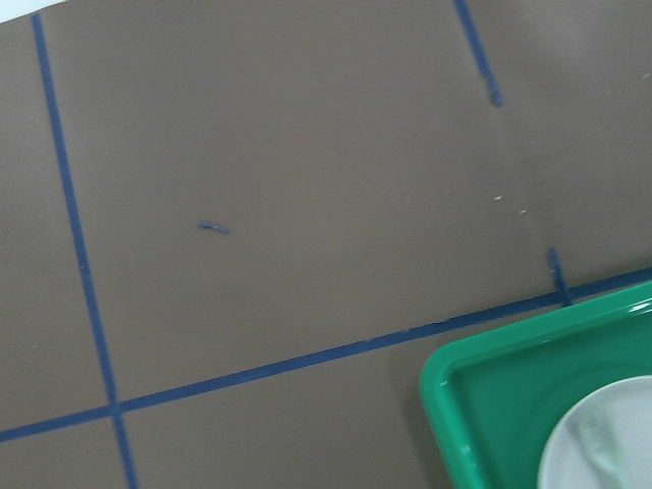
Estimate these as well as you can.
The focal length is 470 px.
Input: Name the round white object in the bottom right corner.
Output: Probably a plate or shallow dish.
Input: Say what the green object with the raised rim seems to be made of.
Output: Plastic, by the look of it.
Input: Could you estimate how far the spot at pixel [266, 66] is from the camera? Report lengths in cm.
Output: 44.5
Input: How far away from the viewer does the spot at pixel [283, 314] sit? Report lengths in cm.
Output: 41.8
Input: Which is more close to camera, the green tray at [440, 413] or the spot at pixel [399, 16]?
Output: green tray at [440, 413]
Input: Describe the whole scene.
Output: A brownish-grey surface is marked with blue lines, some of them broken or worn. Part of a green tray with a round white dish in it shows at the bottom right.
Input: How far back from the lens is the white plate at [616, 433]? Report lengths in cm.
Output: 36.3
